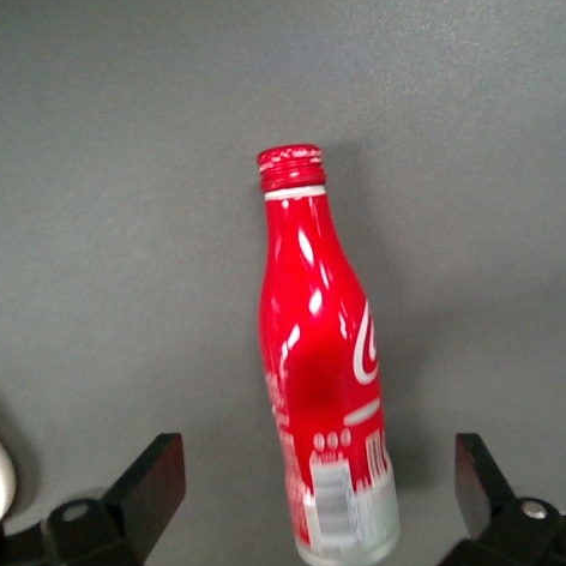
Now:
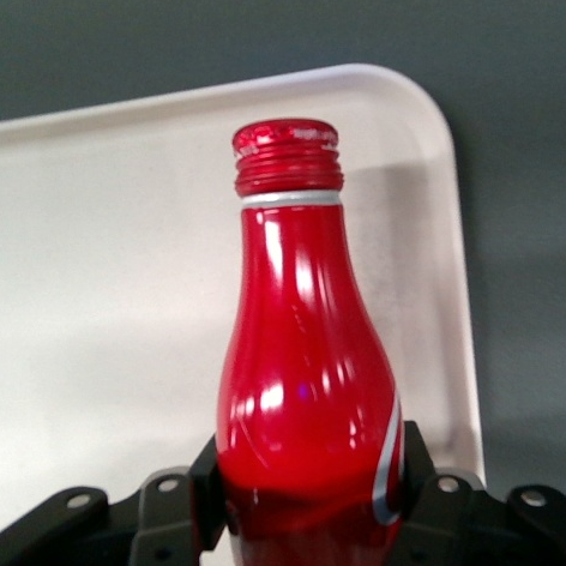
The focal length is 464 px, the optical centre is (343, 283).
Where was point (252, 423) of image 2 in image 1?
moved
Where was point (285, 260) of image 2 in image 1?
moved
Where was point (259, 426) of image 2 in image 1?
moved
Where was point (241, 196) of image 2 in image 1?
moved
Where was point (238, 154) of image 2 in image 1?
moved
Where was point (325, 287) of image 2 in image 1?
moved
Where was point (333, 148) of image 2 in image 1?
moved
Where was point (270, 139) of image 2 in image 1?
moved
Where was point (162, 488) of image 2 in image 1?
on the gripper
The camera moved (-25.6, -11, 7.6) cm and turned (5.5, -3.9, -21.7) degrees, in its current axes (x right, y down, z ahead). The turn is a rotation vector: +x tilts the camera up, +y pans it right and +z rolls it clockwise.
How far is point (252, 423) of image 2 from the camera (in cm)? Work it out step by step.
Same point in image 1: it moved, so can't triangulate
Depth by eye ≈ 10.8 cm
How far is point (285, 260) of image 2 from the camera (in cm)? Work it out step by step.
Same point in image 1: it moved, so can't triangulate
Depth by eye ≈ 10.9 cm
